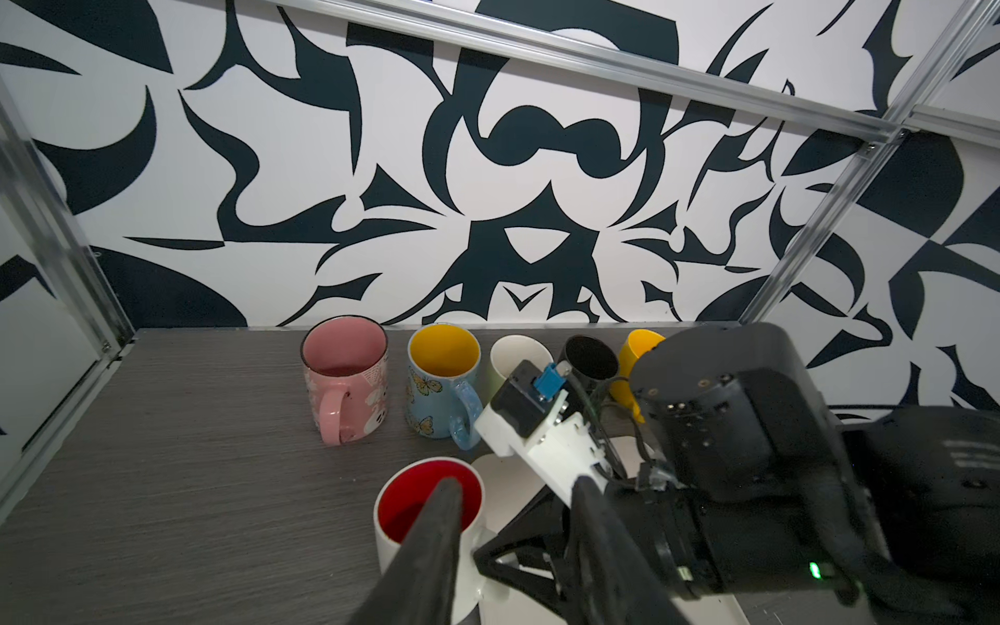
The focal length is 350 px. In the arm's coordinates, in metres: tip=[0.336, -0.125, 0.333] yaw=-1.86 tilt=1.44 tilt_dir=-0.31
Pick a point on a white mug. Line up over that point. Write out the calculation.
White mug: at (408, 489)
Going straight down, the gripper lands: below the picture
Gap right in the picture ≈ -0.044 m
Gap up in the picture ≈ 0.106 m
Picture right, in the arm's axes = (cos(yaw), sin(yaw)) = (cos(-1.86), sin(-1.86)) = (-0.285, -0.958)
Picture up, in the arm's axes = (-sin(yaw), cos(yaw)) = (0.958, -0.285)
Move = gap right × picture right + gap up × picture up = -0.044 × (-0.285, -0.958) + 0.106 × (0.958, -0.285) = (0.114, 0.012) m
Target = tip + move = (0.336, -0.125) + (0.114, 0.012) = (0.450, -0.113) m
Distance to move = √(0.114² + 0.012²) = 0.115 m
Already lined up (within 0.02 m)? 0.115 ≥ 0.02, so no
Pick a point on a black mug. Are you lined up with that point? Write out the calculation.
Black mug: at (588, 354)
Going straight down, the gripper lands: below the picture
Gap right in the picture ≈ 0.169 m
Gap up in the picture ≈ 0.339 m
Picture right, in the arm's axes = (cos(yaw), sin(yaw)) = (cos(-1.86), sin(-1.86)) = (-0.285, -0.958)
Picture up, in the arm's axes = (-sin(yaw), cos(yaw)) = (0.958, -0.285)
Move = gap right × picture right + gap up × picture up = 0.169 × (-0.285, -0.958) + 0.339 × (0.958, -0.285) = (0.277, -0.259) m
Target = tip + move = (0.336, -0.125) + (0.277, -0.259) = (0.613, -0.384) m
Distance to move = √(0.277² + (-0.259)²) = 0.379 m
Lined up (within 0.02 m)? 0.379 ≥ 0.02, so no
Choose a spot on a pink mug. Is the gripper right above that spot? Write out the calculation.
Pink mug: at (345, 346)
Going straight down, the gripper lands: below the picture
Gap right in the picture ≈ -0.155 m
Gap up in the picture ≈ 0.268 m
Picture right, in the arm's axes = (cos(yaw), sin(yaw)) = (cos(-1.86), sin(-1.86)) = (-0.285, -0.958)
Picture up, in the arm's axes = (-sin(yaw), cos(yaw)) = (0.958, -0.285)
Move = gap right × picture right + gap up × picture up = -0.155 × (-0.285, -0.958) + 0.268 × (0.958, -0.285) = (0.301, 0.072) m
Target = tip + move = (0.336, -0.125) + (0.301, 0.072) = (0.637, -0.053) m
Distance to move = √(0.301² + 0.072²) = 0.309 m
Lined up (within 0.02 m)? 0.309 ≥ 0.02, so no
